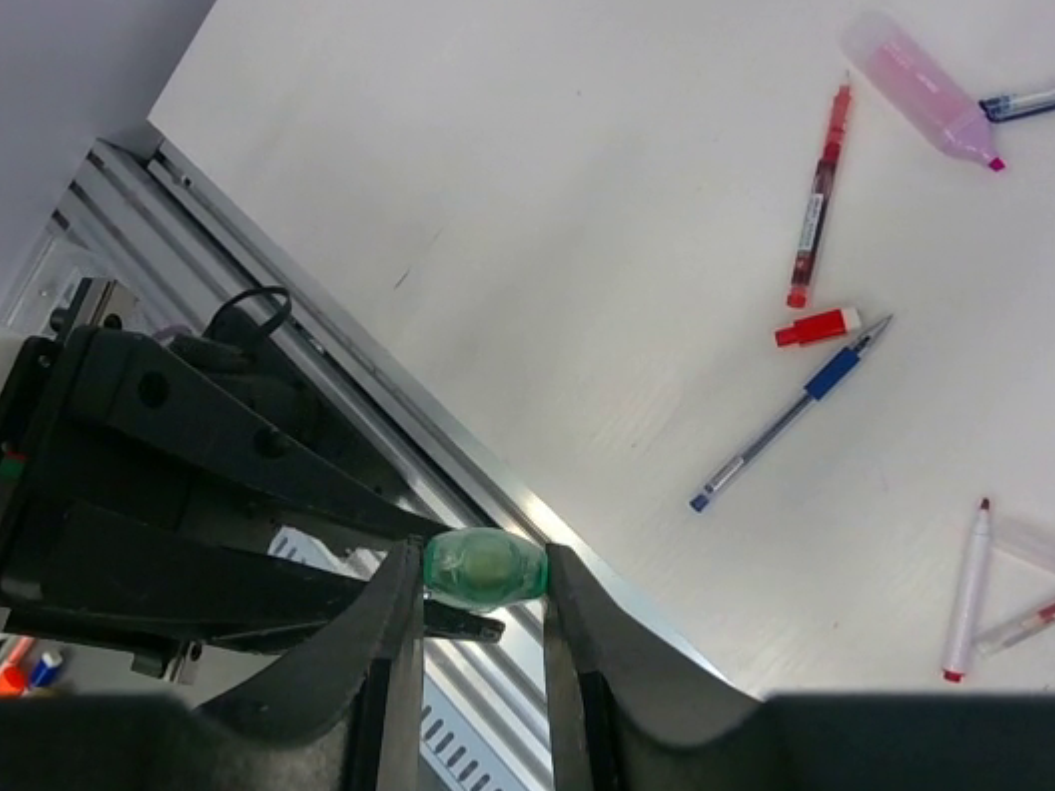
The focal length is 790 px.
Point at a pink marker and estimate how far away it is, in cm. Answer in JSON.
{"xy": [880, 48], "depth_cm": 39.1}
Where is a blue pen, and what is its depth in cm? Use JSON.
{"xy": [840, 366], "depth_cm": 39.3}
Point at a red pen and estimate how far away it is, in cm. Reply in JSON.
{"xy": [822, 186], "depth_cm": 40.0}
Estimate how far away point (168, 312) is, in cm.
59.4
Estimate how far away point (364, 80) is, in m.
0.528
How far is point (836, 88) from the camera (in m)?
0.404
